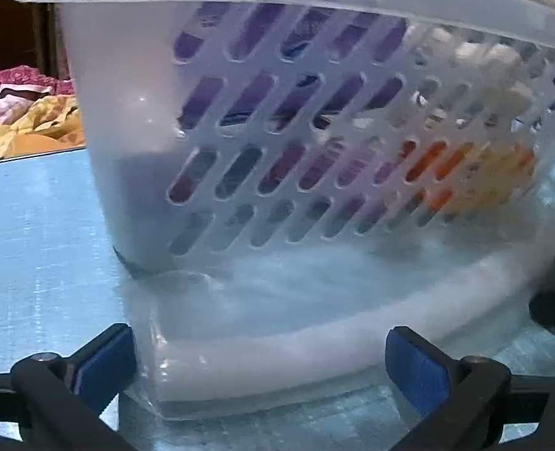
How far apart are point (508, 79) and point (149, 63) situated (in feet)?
0.471

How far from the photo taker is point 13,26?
1.816 metres

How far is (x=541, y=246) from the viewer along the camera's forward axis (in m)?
0.221

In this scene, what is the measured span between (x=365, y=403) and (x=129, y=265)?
112 millimetres

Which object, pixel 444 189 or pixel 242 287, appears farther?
pixel 444 189

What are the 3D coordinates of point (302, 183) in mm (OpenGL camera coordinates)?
(9, 16, -175)

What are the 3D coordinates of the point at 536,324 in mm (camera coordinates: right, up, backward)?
(121, -46, -187)

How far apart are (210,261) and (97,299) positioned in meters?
0.049

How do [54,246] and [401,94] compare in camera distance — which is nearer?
[401,94]

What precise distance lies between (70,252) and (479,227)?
8.29 inches

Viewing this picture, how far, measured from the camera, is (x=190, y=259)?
187 millimetres

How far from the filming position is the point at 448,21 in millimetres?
132

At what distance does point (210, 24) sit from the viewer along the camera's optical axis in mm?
121

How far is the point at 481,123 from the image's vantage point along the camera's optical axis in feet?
0.606

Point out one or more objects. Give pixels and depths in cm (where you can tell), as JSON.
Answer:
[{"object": "slotted plastic basket", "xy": [323, 86], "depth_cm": 14.7}, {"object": "clear bag", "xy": [323, 335]}]

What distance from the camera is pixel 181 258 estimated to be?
0.609ft

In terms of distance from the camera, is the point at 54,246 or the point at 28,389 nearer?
the point at 28,389

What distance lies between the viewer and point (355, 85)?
15.1 cm
